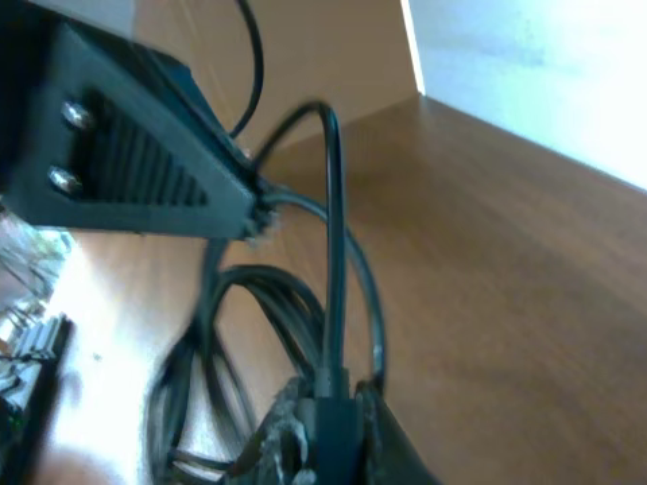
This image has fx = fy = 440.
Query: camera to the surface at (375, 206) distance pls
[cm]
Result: 64.9 cm
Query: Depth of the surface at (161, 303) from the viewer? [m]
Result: 0.608 m
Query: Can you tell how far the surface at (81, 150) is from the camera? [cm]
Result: 13.8 cm
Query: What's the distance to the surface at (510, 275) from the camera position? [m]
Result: 0.458 m
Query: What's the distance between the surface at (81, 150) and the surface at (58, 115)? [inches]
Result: 0.5 in
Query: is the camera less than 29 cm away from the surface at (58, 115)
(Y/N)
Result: Y
